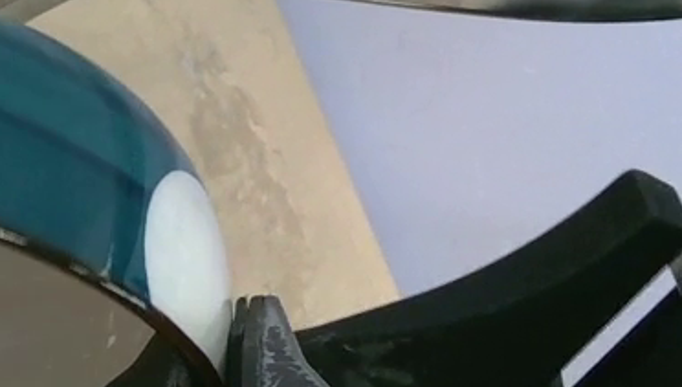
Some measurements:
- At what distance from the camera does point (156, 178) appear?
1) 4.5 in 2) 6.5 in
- 1
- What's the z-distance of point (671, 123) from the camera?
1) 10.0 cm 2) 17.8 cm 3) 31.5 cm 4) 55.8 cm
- 4
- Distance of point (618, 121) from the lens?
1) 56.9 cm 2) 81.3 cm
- 1
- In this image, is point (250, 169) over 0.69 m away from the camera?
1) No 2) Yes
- 1
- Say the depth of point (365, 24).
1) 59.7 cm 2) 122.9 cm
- 1
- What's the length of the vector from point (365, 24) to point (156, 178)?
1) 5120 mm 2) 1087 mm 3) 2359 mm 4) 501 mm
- 4
